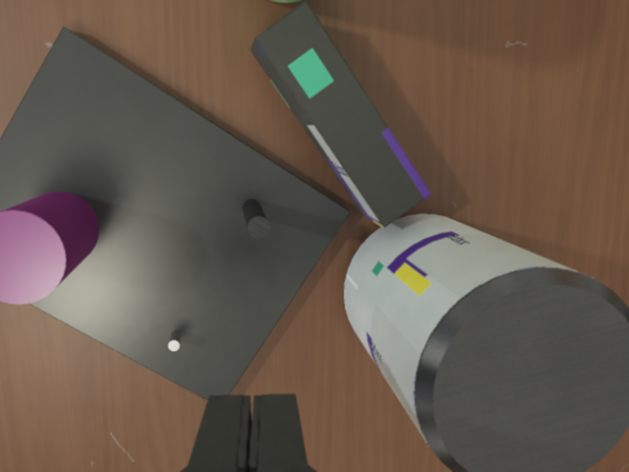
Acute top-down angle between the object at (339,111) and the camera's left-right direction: 55 degrees
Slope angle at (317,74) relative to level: 0 degrees
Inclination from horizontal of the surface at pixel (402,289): 90 degrees
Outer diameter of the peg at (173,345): 0.5 centimetres
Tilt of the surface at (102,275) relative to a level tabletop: 0 degrees
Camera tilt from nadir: 15 degrees
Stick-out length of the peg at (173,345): 1.3 centimetres
